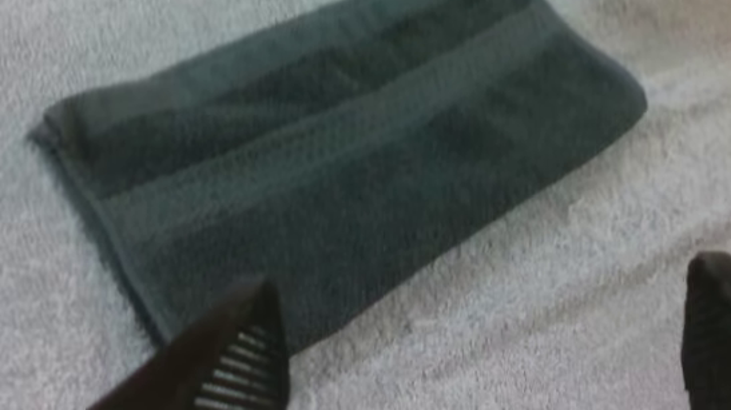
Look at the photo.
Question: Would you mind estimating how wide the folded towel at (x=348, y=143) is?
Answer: Just about 13.6 cm.

